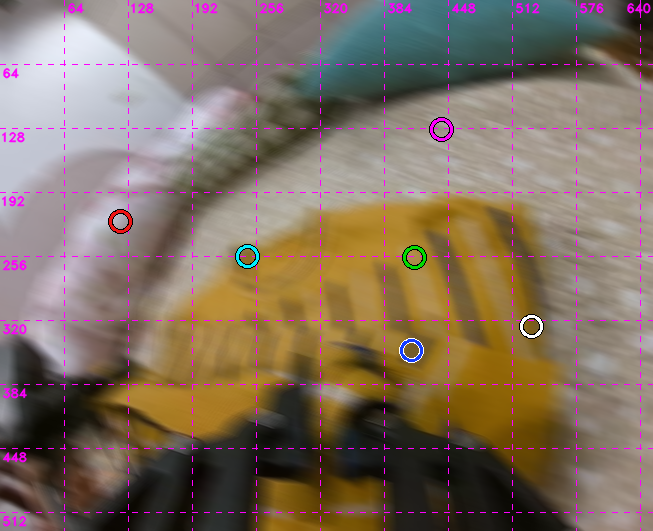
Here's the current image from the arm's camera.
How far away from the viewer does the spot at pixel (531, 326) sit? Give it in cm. 11.2 cm
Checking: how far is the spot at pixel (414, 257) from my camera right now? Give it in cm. 17.6 cm
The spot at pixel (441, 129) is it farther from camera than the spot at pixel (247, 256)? no
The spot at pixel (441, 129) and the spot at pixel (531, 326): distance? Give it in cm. 21.7 cm
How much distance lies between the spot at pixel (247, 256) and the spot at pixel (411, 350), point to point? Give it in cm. 24.0 cm
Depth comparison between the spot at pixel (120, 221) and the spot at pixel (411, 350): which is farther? the spot at pixel (120, 221)
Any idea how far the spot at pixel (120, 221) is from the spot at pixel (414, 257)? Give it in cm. 59.7 cm
